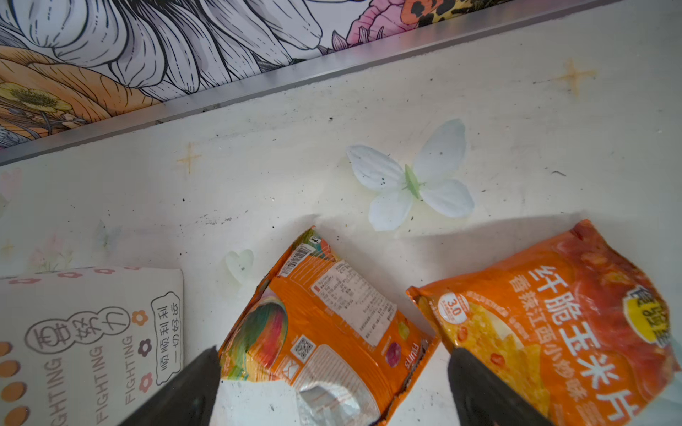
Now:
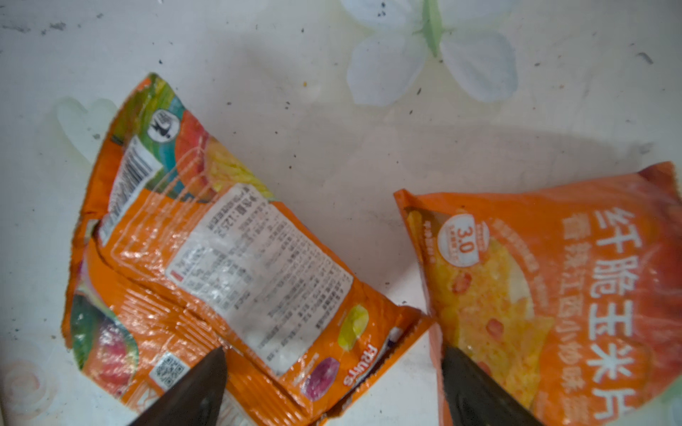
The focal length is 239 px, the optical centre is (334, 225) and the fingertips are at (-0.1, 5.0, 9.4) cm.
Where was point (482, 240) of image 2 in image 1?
[465, 305]
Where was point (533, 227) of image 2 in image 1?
[492, 290]
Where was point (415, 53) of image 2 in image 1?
[405, 198]
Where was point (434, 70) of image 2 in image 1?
[418, 205]
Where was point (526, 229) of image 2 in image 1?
[488, 292]
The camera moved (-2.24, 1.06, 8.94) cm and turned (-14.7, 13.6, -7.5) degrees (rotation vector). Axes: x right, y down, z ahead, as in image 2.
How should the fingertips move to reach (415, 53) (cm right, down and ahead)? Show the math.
In image 1: (405, 198)
Lens distortion: small
Corrected for the turn = (405, 198) rotated by (14.7, -13.6, 7.5) degrees = (356, 141)
Shift in y = 141 - 53 = 88 px
Pixels from centre = 141 - 225 = -84 px
Depth = (focal length * move down - pixels from centre * move ahead) / shift = (239 * 1.06 - (-84) * 8.94) / 88 = (253.34 - (-750.96)) / 88 = 1004.3 / 88 = 11.4 cm
Right of the camera ~ 3.9 cm
Down from the camera ~ -7.7 cm
From the fingertips = (right, down, depth) - fingertips = (3.9, -7.7, 11.4) - (-0.1, 5.0, 9.4) = (4.0, -12.7, 2.0) cm
If I closed now, would that point be between the fingertips? no
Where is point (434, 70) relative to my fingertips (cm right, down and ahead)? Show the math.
In image 1: (418, 205)
Lens distortion: small, but non-square pixels can throw off triangulation
Depth ~ 12.3 cm
Right of the camera ~ 5.2 cm
Down from the camera ~ -7.5 cm
From the fingertips = (right, down, depth) - fingertips = (5.2, -7.5, 12.3) - (-0.1, 5.0, 9.4) = (5.3, -12.5, 2.9) cm
If I closed now, would that point be between the fingertips? no
